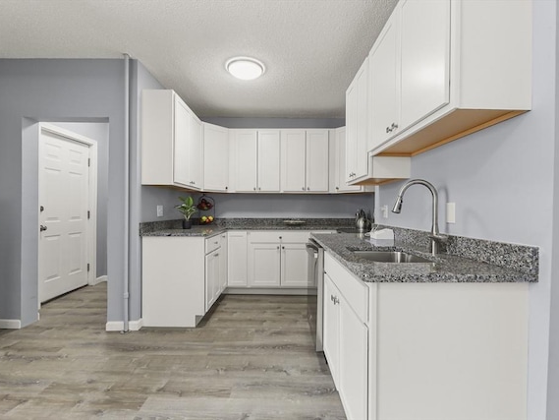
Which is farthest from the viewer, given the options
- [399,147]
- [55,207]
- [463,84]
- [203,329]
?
[55,207]

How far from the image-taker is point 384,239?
2.27 metres

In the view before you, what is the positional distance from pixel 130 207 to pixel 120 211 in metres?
0.10

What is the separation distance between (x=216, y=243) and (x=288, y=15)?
2.28 metres

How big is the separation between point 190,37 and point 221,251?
222 cm

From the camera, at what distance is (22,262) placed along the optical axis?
286 cm

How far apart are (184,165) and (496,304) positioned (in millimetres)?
2899

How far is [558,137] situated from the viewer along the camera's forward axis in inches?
39.6

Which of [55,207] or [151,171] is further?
[55,207]

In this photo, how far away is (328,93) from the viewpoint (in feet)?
11.8

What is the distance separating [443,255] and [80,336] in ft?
9.52

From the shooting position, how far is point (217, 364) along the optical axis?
7.17 ft

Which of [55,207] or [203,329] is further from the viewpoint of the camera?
[55,207]

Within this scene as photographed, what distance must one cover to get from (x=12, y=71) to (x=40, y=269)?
2068 millimetres

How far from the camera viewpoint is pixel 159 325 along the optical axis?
2.89m

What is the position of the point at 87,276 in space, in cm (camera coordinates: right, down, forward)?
(-273, 95, 442)

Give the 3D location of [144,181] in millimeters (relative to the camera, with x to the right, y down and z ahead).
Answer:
(-1272, -270, 2921)

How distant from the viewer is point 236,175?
4.28 meters

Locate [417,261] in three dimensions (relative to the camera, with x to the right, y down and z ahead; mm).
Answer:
(752, 279, 1666)

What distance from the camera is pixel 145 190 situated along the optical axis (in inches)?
120

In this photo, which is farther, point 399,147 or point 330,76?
point 330,76

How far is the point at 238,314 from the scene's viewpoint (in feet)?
10.7

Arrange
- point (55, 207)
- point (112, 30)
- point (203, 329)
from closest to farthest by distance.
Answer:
1. point (112, 30)
2. point (203, 329)
3. point (55, 207)
